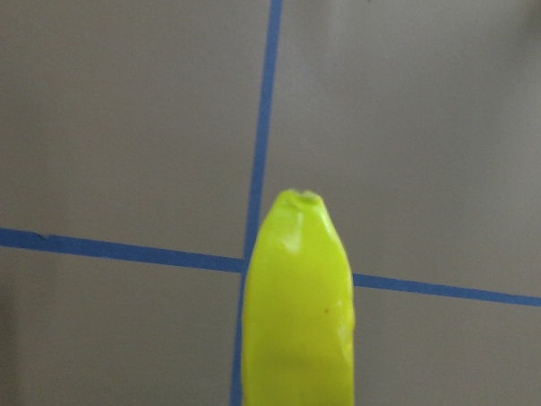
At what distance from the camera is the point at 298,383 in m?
0.11

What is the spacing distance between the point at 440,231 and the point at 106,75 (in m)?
0.32

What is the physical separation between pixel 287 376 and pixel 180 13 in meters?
0.28

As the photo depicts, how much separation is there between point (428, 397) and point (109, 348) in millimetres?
283

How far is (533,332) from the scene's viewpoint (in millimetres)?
448

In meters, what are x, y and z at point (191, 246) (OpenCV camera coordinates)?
(-0.057, 0.031, 0.296)

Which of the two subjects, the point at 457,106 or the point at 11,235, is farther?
the point at 457,106

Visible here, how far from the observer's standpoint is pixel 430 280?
1.284 feet

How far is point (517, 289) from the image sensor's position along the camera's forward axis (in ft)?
1.46

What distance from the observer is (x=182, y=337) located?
287mm

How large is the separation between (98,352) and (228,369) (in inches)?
3.59

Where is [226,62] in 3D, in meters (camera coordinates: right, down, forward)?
(-0.034, -0.109, 0.322)

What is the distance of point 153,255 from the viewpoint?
0.28 m

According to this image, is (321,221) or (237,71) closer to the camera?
(321,221)

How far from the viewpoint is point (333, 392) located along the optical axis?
11.7 cm

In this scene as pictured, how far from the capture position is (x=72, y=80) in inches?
10.75

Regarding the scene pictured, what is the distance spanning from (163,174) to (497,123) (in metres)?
0.37

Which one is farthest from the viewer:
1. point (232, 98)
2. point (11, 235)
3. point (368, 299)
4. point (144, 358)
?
point (368, 299)

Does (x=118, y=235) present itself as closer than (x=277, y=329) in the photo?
No

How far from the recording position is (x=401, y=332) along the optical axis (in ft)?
1.22

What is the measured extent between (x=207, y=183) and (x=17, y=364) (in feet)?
0.54

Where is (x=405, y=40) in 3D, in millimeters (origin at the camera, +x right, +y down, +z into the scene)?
(131, -157, 407)

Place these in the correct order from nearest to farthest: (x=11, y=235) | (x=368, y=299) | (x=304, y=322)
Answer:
1. (x=304, y=322)
2. (x=11, y=235)
3. (x=368, y=299)
